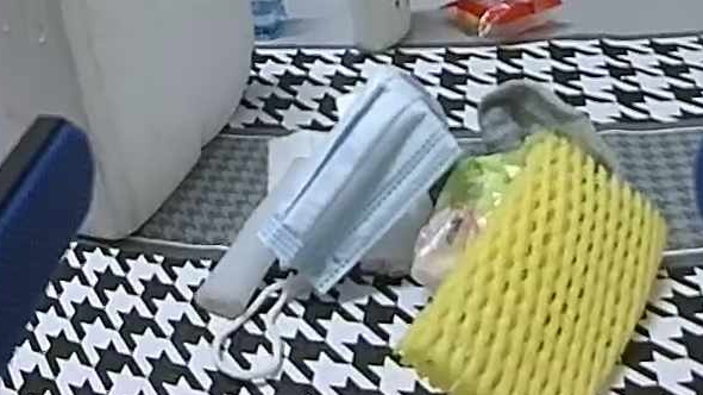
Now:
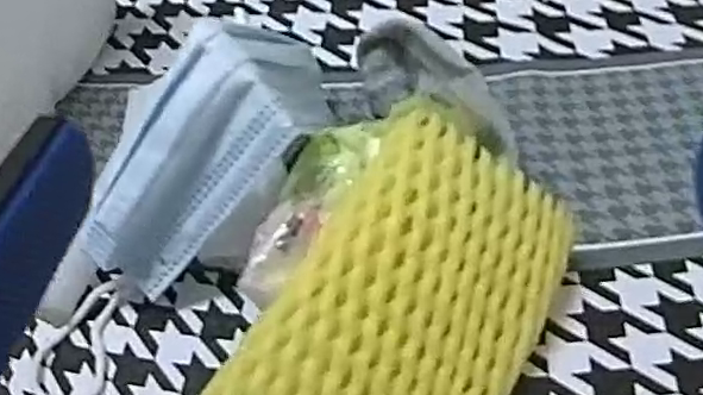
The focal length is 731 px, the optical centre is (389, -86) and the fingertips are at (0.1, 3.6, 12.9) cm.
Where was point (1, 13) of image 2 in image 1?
[175, 64]
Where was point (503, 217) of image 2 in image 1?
[618, 215]
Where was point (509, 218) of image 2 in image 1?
[622, 216]
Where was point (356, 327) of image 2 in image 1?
[519, 285]
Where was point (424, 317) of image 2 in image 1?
[566, 282]
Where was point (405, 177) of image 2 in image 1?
[547, 182]
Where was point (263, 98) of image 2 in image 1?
[434, 125]
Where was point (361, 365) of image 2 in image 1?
[523, 314]
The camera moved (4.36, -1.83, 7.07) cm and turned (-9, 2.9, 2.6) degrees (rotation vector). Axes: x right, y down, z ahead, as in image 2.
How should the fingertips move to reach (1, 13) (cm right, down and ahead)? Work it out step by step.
In image 1: (175, 64)
Lens distortion: too large to triangulate
Depth by eye ≈ 27.7 cm
Right of the camera ≈ -16.5 cm
Down from the camera ≈ 4.2 cm
Offset = (right, down, depth) − fingertips = (-16.5, 4.2, 27.7) − (0.1, 3.6, 12.9) = (-16.6, 0.6, 14.8) cm
Would the fingertips close on that exact spot? no
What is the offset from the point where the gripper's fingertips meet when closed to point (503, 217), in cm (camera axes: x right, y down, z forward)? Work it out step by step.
In image 1: (618, 215)
Lens distortion: too large to triangulate
Depth by eye ≈ 19.2 cm
Right of the camera ≈ 3.2 cm
Down from the camera ≈ 8.5 cm
Offset = (right, down, depth) − fingertips = (3.2, 8.5, 19.2) − (0.1, 3.6, 12.9) = (3.1, 4.9, 6.3) cm
Would the fingertips close on that exact spot? no
